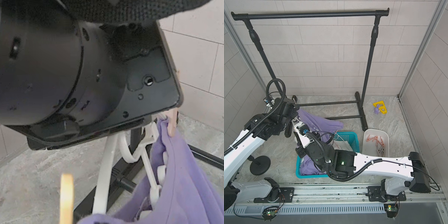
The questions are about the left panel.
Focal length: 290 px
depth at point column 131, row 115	0.172 m.
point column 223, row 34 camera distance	0.665 m.
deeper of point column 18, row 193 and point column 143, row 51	Point column 18, row 193.
